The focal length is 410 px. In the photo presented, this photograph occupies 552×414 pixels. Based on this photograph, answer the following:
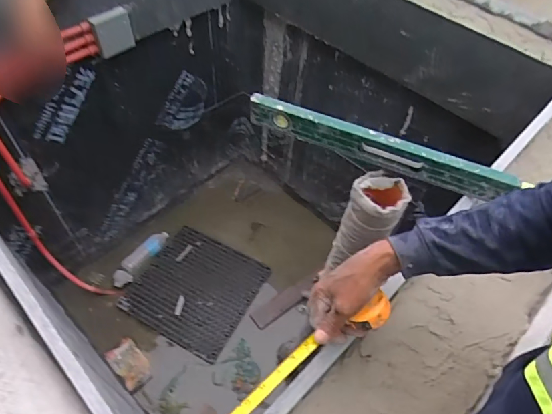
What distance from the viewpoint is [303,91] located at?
163.7 centimetres

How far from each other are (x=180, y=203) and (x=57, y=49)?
0.972m

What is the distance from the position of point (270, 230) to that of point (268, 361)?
61.6 centimetres

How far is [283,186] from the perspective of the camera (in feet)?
7.035

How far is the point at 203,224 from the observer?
1989 millimetres

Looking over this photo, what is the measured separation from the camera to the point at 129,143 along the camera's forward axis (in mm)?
1647

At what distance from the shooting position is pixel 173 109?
66.63 inches

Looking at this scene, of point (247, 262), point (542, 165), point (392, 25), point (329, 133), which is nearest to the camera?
point (329, 133)

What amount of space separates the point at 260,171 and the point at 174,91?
0.762 meters

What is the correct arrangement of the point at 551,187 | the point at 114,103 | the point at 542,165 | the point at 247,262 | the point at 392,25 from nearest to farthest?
1. the point at 551,187
2. the point at 542,165
3. the point at 392,25
4. the point at 114,103
5. the point at 247,262

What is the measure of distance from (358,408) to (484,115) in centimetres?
95.7

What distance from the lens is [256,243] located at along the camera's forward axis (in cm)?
200.9

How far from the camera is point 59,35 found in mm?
1166

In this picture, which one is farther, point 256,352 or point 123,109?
point 256,352

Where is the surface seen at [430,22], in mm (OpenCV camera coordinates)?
(428, -513, 1135)

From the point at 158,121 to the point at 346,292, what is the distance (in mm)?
1380

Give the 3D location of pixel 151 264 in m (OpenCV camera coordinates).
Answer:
(-0.570, 0.261, 1.867)

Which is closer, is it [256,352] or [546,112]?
[546,112]

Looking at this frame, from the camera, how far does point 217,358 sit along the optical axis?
1.635 meters

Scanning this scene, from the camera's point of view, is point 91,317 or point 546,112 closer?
point 546,112

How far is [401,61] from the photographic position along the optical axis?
124.8 cm

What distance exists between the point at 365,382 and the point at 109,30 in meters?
1.242

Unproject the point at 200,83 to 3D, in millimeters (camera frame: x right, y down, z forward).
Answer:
(-317, -520, 1722)
